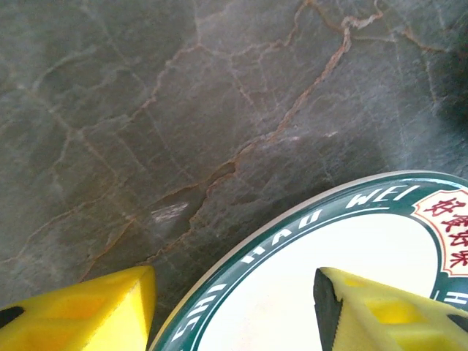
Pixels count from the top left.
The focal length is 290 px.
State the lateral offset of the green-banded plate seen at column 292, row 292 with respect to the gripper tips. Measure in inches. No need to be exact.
right by 1
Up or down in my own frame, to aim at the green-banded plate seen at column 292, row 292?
down
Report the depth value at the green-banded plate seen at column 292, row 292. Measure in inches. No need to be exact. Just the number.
5
